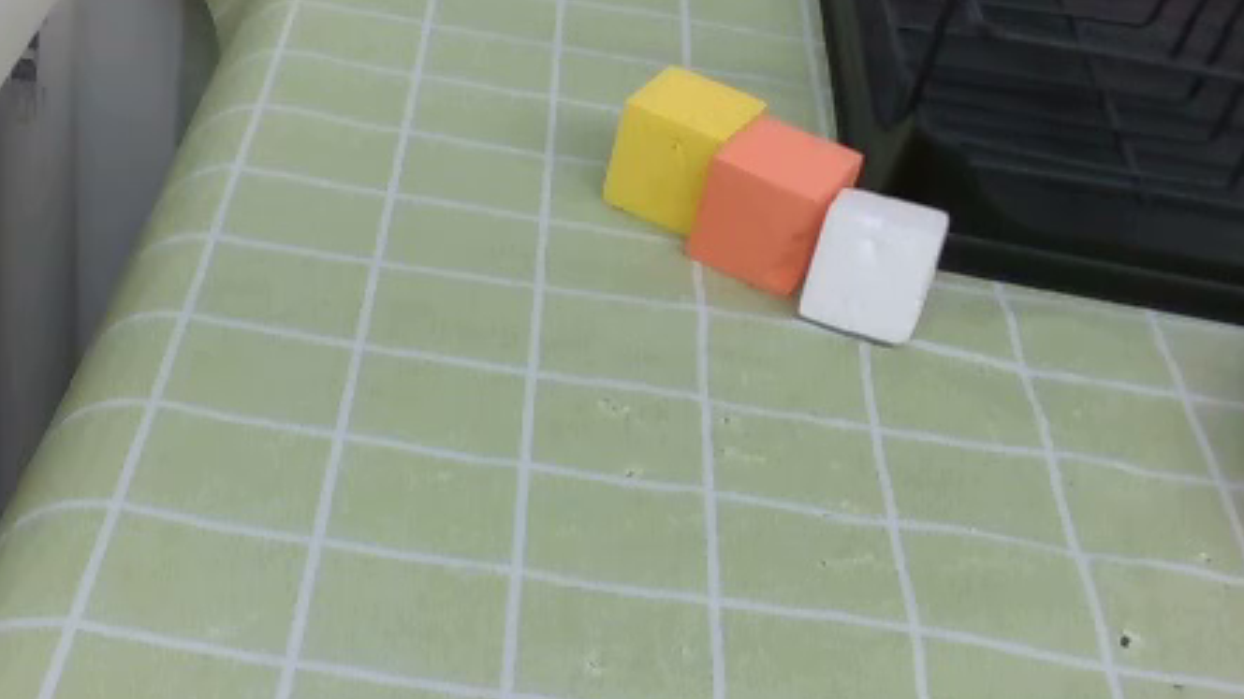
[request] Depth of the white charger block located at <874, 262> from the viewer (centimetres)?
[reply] The camera is 49 centimetres from the white charger block located at <874, 262>.
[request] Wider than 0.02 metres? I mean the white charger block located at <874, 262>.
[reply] Yep
